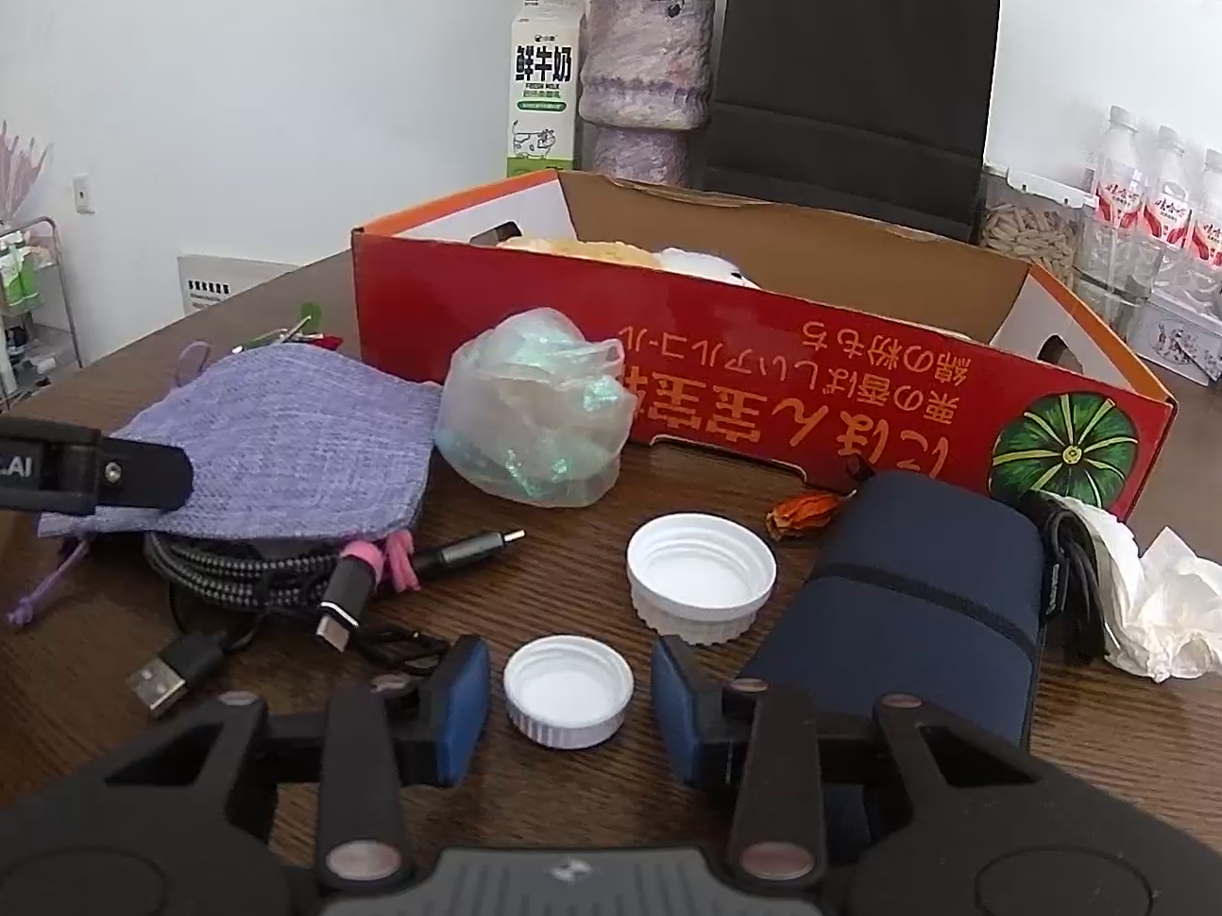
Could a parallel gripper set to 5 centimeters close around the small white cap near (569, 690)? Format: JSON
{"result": true}
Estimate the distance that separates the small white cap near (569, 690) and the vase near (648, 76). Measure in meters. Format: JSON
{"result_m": 0.609}
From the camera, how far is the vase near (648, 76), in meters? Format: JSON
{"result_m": 0.579}
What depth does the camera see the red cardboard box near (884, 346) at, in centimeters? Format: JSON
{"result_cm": 21.4}
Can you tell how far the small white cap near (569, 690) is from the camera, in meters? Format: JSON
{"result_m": 0.156}
